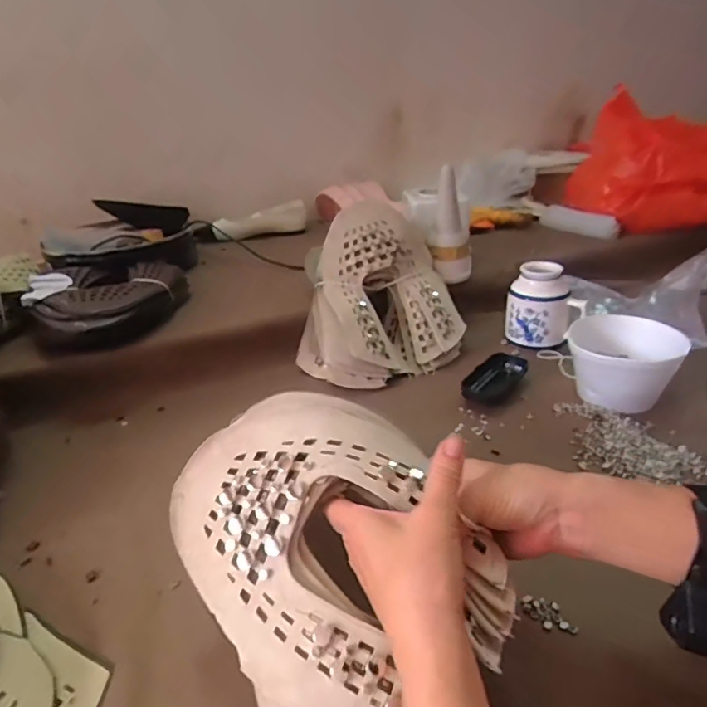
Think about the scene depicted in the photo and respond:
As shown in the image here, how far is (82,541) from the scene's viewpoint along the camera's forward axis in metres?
0.501

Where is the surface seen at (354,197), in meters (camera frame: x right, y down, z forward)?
(0.003, -0.347, 1.156)

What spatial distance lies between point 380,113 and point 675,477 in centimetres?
132.1

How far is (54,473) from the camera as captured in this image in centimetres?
58.6

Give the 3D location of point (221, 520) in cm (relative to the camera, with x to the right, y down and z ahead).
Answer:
(-9.2, 11.7, 36.4)

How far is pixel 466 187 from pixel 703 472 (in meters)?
0.923

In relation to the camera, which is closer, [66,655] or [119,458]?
[66,655]

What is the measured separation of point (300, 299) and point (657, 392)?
479mm

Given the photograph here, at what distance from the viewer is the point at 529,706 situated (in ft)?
1.146

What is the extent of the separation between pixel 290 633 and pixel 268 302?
0.556 m

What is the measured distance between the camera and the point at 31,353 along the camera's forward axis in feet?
2.204

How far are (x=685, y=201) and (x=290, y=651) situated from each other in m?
1.027

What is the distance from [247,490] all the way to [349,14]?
0.844 meters

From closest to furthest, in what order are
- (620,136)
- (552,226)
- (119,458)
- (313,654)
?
(313,654) < (119,458) < (620,136) < (552,226)

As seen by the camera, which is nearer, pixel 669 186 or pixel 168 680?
pixel 168 680

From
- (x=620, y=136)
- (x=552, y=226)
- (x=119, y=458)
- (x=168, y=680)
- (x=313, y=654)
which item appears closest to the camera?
(x=313, y=654)

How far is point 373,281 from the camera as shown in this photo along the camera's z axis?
2.527 feet

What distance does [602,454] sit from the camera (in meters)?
0.552

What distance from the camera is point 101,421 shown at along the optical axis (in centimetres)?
66.2

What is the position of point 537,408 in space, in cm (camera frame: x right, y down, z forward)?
(22.5, 6.8, 63.7)

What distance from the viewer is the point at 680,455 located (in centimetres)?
53.9

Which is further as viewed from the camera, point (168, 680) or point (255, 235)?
point (255, 235)

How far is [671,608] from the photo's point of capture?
308 mm
